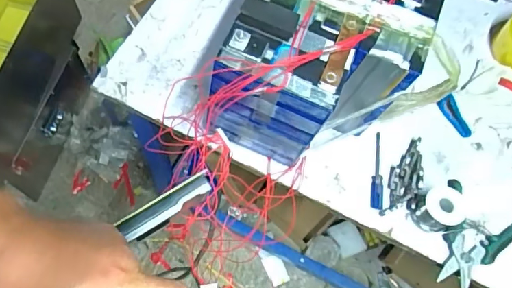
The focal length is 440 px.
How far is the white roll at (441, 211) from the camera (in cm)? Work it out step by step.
Edges: (410, 208), (465, 208)
Actual size parallel to the image plane ≈ 7.8 cm
Size in pixels = 465 − 410 = 55 px
Depth = focal length × actual size ÷ size in pixels = 440 × 7.8 ÷ 55 = 62.4 cm
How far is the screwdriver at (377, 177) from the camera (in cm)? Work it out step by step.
Edges: (376, 132), (376, 210)
Actual size parallel to the image plane ≈ 12.0 cm
Size in pixels = 210 − 132 = 78 px
Depth = focal length × actual size ÷ size in pixels = 440 × 12.0 ÷ 78 = 67.7 cm
